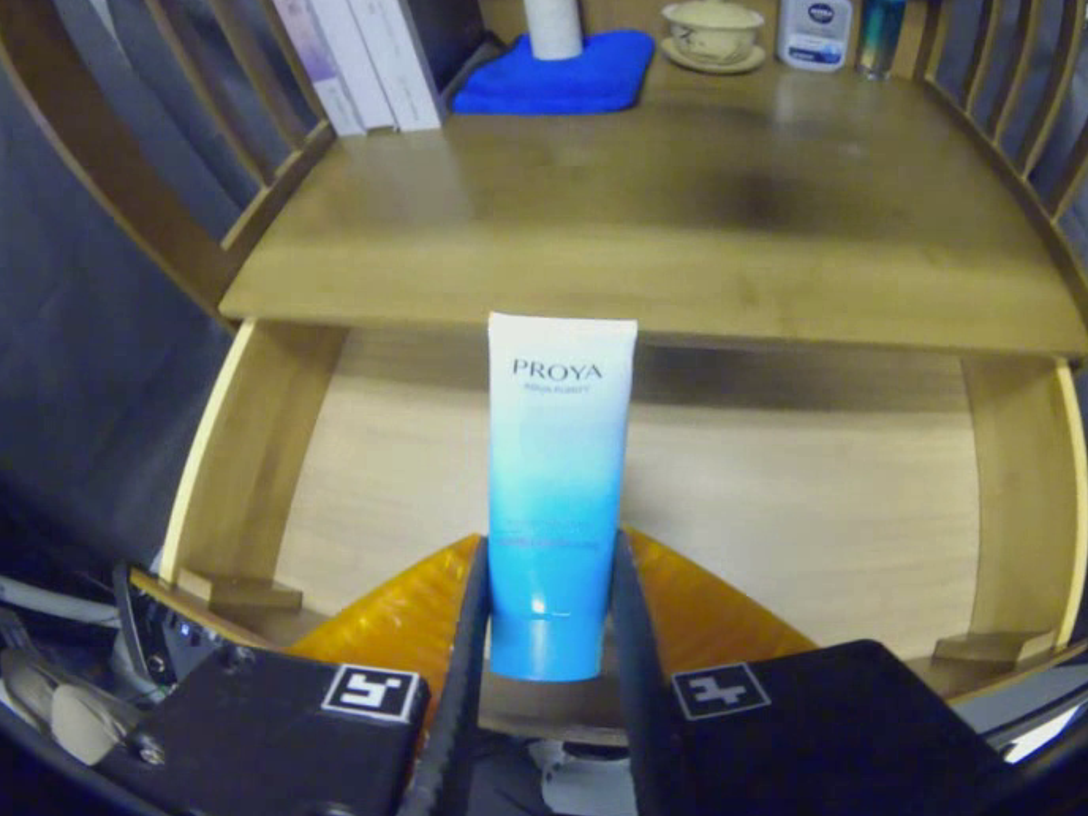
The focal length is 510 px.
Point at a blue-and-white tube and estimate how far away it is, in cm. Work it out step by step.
Location: (557, 489)
Endpoints: (488, 496), (621, 503)
Span in the image = sqrt((621 - 488)**2 + (503 - 496)**2) = 133 px
Physical span ~ 3.3 cm
Distance from the camera = focal length * physical span / span in the image = 510 * 3.3 / 133 = 12.7 cm
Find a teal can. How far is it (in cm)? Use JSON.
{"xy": [881, 21], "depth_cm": 28.7}
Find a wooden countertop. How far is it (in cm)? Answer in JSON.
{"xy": [702, 222], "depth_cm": 25.4}
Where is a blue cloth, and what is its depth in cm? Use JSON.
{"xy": [559, 78], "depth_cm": 34.9}
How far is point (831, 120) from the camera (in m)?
0.305
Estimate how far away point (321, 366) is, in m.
0.355
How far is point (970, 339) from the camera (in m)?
0.187
